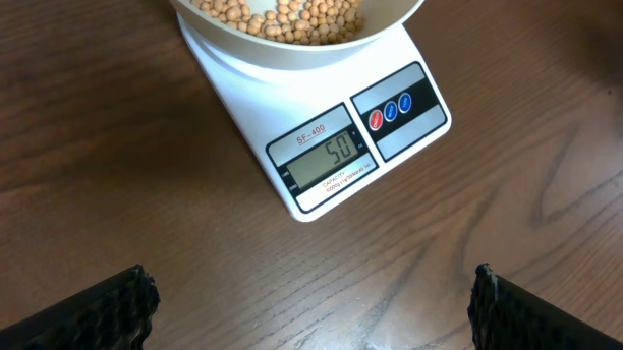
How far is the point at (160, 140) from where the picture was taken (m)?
Maybe 0.220 m.
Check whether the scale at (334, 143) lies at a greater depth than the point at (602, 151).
Nope.
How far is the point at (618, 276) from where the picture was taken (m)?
It's 0.304 m away.
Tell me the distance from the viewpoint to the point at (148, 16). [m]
That's 0.230 m.
